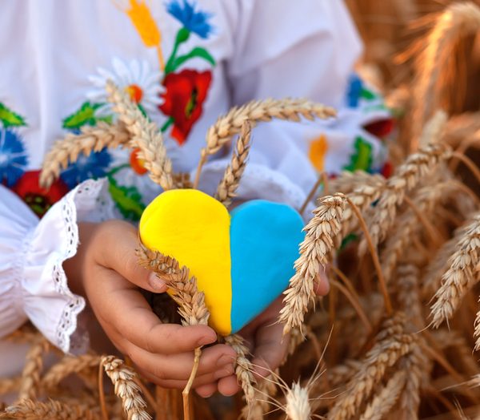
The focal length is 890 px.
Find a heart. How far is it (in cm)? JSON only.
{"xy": [227, 250], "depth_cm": 45.8}
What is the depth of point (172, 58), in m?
0.605
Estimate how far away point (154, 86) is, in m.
0.596
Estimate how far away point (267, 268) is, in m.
0.466
